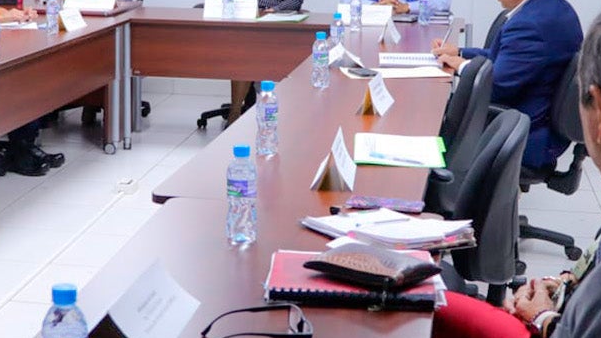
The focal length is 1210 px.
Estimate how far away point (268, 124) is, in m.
3.404
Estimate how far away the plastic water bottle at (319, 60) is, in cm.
471.1
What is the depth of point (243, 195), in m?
2.559
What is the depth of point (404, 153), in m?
3.439
